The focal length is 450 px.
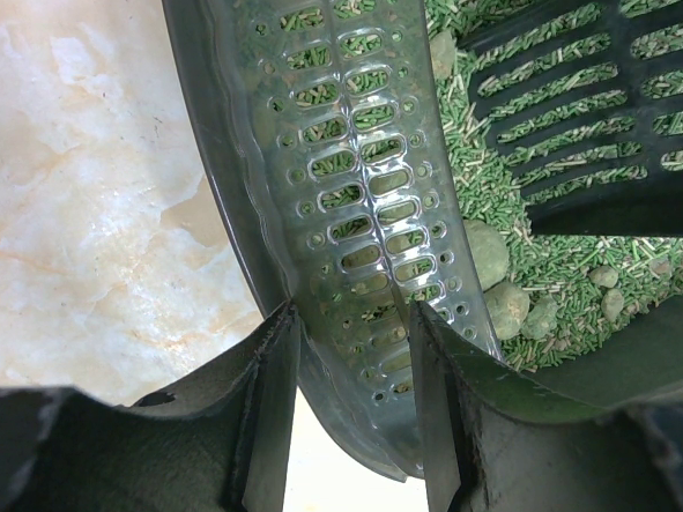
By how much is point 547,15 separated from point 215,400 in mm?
182

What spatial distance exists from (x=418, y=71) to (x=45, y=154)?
0.506 feet

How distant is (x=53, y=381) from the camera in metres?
0.212

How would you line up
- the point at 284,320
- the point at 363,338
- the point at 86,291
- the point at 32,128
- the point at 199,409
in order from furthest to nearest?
the point at 86,291, the point at 32,128, the point at 363,338, the point at 284,320, the point at 199,409

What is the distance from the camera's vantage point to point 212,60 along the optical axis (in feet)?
0.400

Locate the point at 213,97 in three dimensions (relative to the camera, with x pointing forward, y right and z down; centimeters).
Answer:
(12.5, -3.5, -4.4)

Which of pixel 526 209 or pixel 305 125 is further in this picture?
pixel 526 209

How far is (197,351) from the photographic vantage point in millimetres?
219

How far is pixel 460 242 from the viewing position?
0.149 m

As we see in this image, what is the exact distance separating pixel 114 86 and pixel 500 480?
194mm

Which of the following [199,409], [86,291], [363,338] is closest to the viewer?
[199,409]

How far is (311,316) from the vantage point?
14.2cm

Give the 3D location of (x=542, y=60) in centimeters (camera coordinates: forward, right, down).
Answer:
(17.9, 8.2, -7.9)

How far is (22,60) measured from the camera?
0.579ft

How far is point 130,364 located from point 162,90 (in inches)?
4.96

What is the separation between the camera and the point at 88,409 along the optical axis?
0.124 feet

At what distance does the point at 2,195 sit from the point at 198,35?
127 mm

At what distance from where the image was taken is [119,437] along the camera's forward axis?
42 mm

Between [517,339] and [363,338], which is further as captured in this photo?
[517,339]

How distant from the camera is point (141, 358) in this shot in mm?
216

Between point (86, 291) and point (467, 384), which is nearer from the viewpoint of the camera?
point (467, 384)

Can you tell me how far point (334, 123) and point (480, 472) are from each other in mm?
97

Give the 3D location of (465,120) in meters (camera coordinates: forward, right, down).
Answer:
(0.195, 0.054, -0.059)
